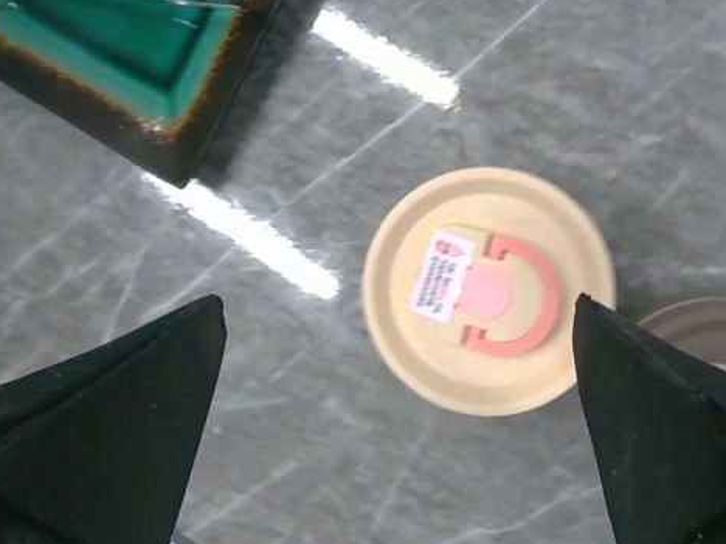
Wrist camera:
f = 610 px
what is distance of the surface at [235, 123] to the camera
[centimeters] 37.0 cm.
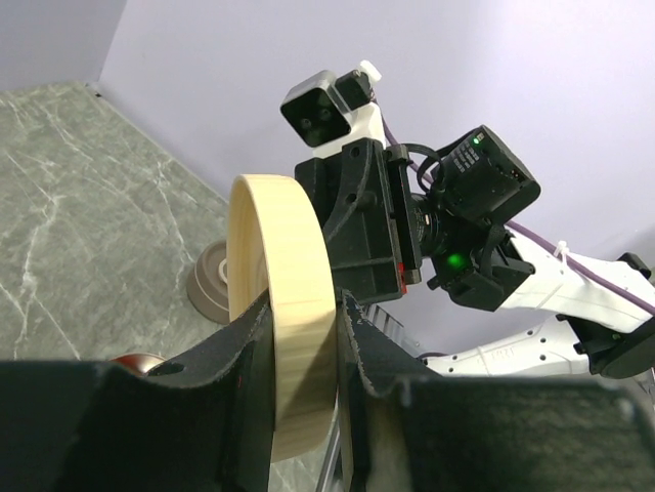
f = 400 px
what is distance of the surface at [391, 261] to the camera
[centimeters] 24.1 cm.
